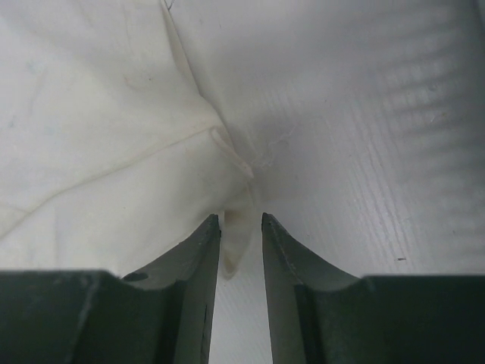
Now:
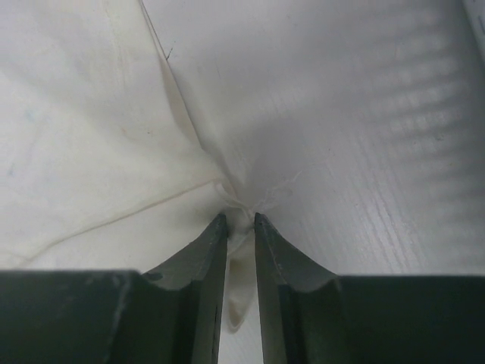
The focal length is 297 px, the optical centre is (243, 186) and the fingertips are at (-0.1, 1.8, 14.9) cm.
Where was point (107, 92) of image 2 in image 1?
[109, 40]
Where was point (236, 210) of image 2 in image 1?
[232, 161]
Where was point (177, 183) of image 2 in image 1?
[175, 132]
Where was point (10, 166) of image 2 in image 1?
[11, 118]
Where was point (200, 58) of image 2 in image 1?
[202, 9]
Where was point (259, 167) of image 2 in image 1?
[257, 119]
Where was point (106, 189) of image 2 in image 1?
[105, 140]
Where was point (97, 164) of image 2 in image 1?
[97, 114]
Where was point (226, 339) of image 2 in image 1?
[221, 287]
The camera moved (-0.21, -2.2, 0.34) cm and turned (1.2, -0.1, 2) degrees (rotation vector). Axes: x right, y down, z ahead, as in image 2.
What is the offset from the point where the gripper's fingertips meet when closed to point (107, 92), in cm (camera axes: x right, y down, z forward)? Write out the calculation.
Same point in image 1: (109, 40)
Lens distortion: small
With the camera's turn undone = (109, 40) rotated by (-1.2, 0.1, -2) degrees = (106, 52)
Disparity in y = 52 − 92 = -40 px
Pixels from centre = 52 − 186 = -134 px
Depth = (focal length × move down − pixels from centre × move ahead) / disparity = (297 × (-2.2) − (-134) × 0.34) / (-40) = (-653.4 − (-45.56)) / (-40) = -607.84 / (-40) = 15.2 cm
Right of the camera ≈ -7.1 cm
Down from the camera ≈ -4.9 cm
Offset = (right, down, depth) − fingertips = (-7.1, -4.9, 15.2) − (-0.1, 1.8, 14.9) = (-7.0, -6.7, 0.3) cm
Between the fingers? no
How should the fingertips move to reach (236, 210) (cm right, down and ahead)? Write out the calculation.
Same point in image 1: (232, 161)
Lens distortion: small
With the camera's turn undone = (232, 161) rotated by (-1.2, 0.1, -2) degrees = (232, 168)
Disparity in y = 168 − 210 = -42 px
Pixels from centre = 168 − 186 = -18 px
Depth = (focal length × move down − pixels from centre × move ahead) / disparity = (297 × (-2.2) − (-18) × 0.34) / (-42) = (-653.4 − (-6.12)) / (-42) = -647.28 / (-42) = 15.4 cm
Right of the camera = (x − centre x) × depth / focal length = (236 − 243) × 15.4 / 297 = -0.4 cm
Down from the camera = (y − centre y) × depth / focal length = (210 − 186) × 15.4 / 297 = 1.2 cm
Offset = (right, down, depth) − fingertips = (-0.4, 1.2, 15.4) − (-0.1, 1.8, 14.9) = (-0.3, -0.6, 0.5) cm
Between the fingers? maybe
